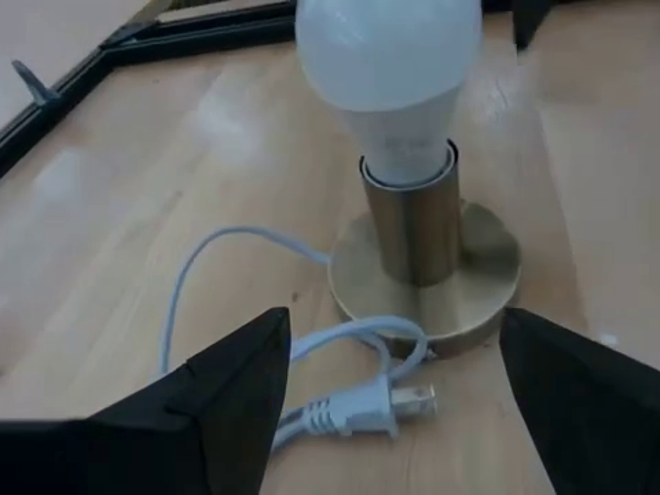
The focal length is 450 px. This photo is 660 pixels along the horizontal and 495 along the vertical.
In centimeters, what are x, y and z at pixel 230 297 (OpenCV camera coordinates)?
(-5.6, 2.8, 25.5)

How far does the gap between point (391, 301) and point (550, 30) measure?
0.330 metres

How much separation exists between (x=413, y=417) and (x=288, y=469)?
0.182ft

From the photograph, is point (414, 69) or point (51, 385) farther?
point (51, 385)

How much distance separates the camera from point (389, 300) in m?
0.213

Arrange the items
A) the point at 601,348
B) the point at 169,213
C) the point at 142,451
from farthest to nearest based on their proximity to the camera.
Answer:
the point at 169,213
the point at 601,348
the point at 142,451

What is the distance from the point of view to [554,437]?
8.1 centimetres

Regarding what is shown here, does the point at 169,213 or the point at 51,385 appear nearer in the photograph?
the point at 51,385

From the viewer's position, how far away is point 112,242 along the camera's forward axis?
0.316 metres

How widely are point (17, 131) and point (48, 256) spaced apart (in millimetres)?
202

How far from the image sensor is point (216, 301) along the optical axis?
255 millimetres

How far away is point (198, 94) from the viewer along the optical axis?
0.454m

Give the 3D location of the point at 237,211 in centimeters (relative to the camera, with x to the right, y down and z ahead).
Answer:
(-6.3, -2.5, 31.0)

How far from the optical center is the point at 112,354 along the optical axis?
246mm

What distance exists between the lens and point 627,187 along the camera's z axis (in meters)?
0.243

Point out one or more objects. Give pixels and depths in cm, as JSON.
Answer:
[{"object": "plug", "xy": [373, 404], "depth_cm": 17.6}]

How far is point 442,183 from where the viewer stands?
0.576 feet

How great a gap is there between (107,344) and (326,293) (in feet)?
0.409
